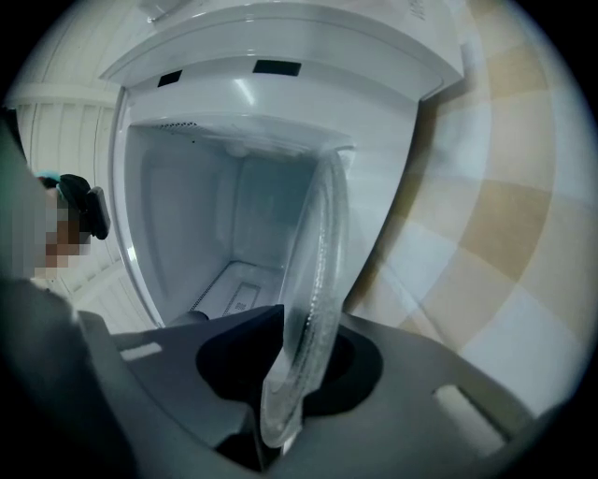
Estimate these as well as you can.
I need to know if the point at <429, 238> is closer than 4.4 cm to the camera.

No.

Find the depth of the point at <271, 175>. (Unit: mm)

301

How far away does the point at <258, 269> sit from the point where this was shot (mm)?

382

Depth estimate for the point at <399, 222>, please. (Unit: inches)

3.3

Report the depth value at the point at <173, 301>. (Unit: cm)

17.1

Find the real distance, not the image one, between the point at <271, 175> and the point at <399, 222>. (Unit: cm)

28.3

